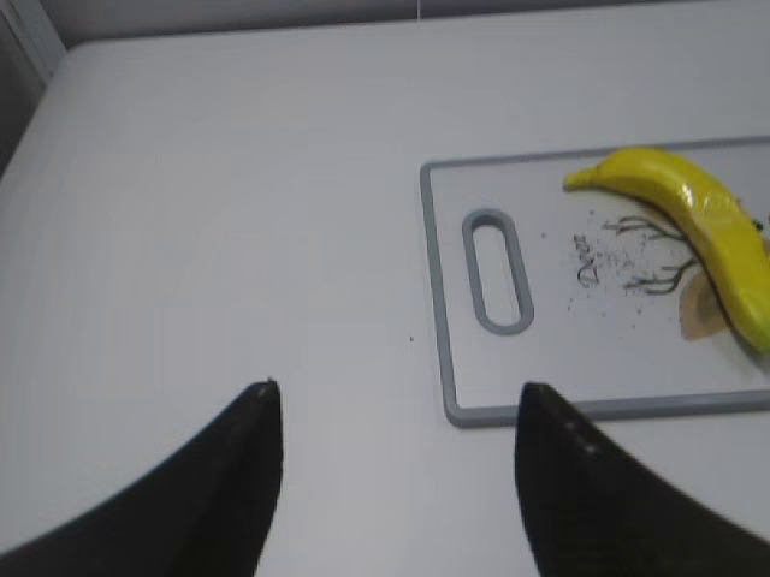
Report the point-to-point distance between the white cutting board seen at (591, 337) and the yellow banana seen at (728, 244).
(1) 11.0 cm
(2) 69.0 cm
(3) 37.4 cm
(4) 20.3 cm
(1)
